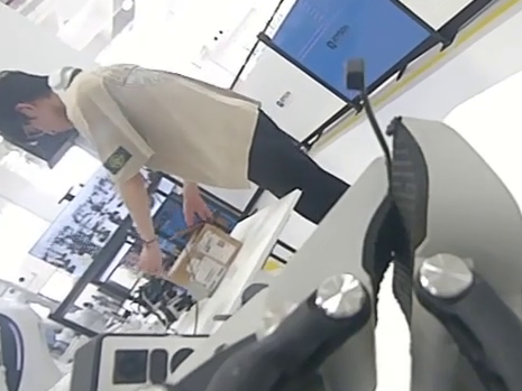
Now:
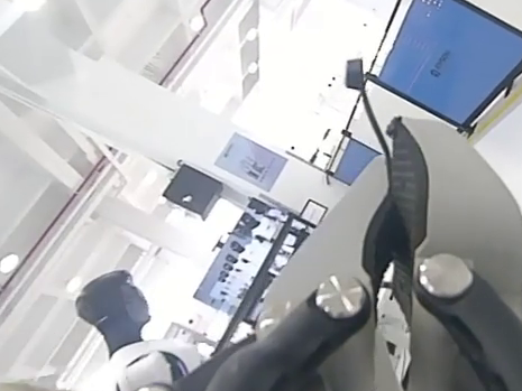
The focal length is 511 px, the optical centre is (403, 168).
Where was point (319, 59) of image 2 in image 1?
[206, 9]
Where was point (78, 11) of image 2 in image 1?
out of view
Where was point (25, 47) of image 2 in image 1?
out of view
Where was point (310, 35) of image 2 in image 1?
out of view
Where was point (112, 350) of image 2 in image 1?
out of view
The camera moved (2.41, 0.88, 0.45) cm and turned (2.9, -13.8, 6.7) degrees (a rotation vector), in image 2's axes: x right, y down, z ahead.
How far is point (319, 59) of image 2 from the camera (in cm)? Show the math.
Match in image 1: (206, 9)
Lens distortion: small
Without the rotation = (206, 9) rotated by (-2.9, 13.8, -6.7) degrees = (325, 61)
Disparity in x = 325 - 319 = 6 px, too small to triangulate
Estimated depth ≈ 619.4 cm
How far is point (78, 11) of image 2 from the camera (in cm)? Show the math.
Match in image 1: out of view, so can't triangulate
Estimated depth ≈ 438.6 cm
